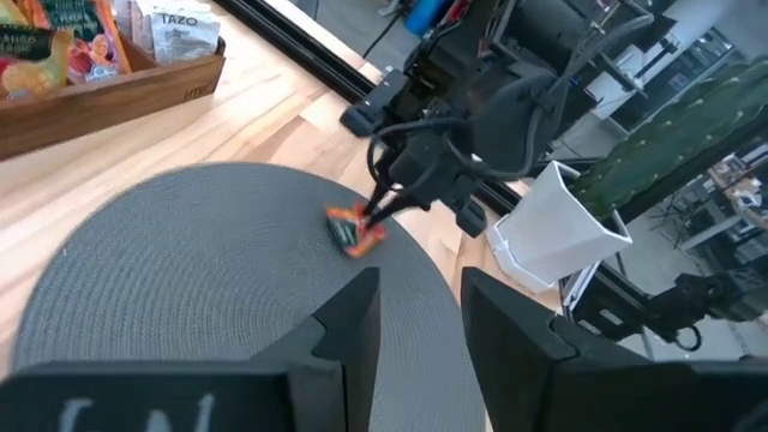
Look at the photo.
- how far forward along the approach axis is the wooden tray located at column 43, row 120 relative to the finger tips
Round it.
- about 19 cm
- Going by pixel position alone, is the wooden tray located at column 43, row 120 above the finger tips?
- yes
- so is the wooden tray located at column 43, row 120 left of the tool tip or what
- yes
